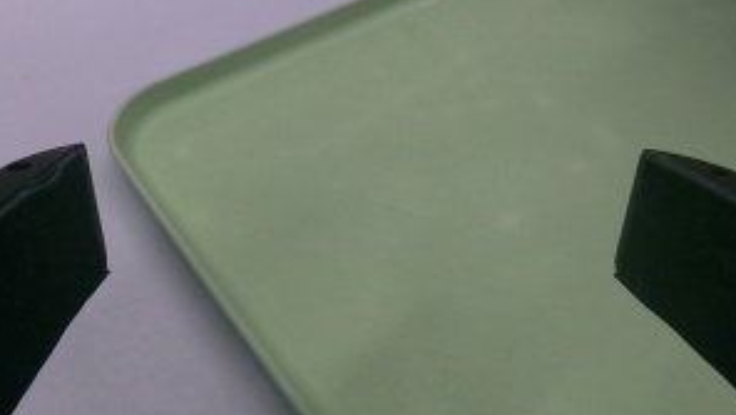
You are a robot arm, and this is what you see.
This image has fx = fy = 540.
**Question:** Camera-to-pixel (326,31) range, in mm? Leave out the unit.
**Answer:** 281

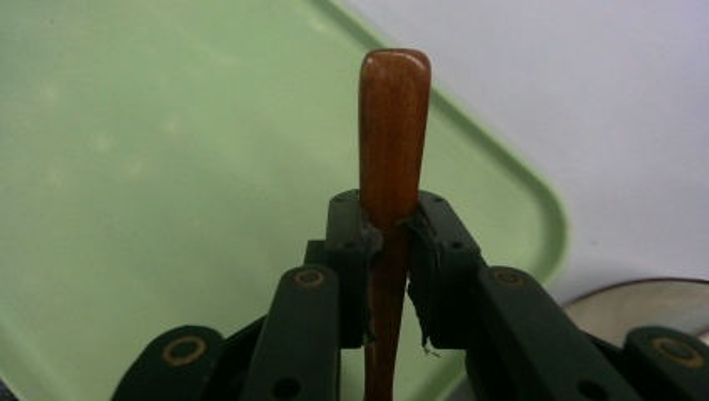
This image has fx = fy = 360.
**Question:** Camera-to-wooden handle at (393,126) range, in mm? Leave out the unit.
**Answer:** 84

